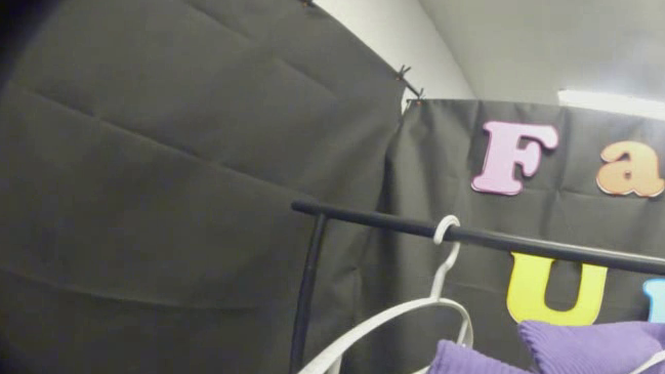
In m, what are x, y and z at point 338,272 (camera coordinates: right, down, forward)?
(0.010, 0.297, 0.998)

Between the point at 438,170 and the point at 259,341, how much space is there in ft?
2.825

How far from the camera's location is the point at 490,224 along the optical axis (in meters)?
0.957

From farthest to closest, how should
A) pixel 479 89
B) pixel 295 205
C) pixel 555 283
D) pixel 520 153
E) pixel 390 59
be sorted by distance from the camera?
pixel 479 89
pixel 390 59
pixel 520 153
pixel 555 283
pixel 295 205

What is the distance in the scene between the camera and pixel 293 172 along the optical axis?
3.367 feet

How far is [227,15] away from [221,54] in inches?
6.66

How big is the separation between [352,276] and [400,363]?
34.2cm

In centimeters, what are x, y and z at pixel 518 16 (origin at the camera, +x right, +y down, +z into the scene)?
(103.5, -130.1, 159.3)

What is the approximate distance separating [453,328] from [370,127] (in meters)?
0.855

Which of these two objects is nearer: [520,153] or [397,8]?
[520,153]

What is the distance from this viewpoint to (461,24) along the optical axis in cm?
188.5

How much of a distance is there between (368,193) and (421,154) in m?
0.254

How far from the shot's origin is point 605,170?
81.9 cm

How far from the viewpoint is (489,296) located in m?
0.811

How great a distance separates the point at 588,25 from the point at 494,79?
3.223 ft

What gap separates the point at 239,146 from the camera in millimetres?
931

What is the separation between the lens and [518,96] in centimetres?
233.1

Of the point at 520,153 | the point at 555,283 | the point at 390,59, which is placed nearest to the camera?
the point at 555,283

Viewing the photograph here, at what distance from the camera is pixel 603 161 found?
2.741 ft

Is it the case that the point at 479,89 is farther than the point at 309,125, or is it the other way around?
the point at 479,89

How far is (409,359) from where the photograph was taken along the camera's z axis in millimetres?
787

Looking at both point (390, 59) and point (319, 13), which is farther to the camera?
point (390, 59)

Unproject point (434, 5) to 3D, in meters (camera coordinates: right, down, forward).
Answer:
(0.539, -1.406, 1.826)
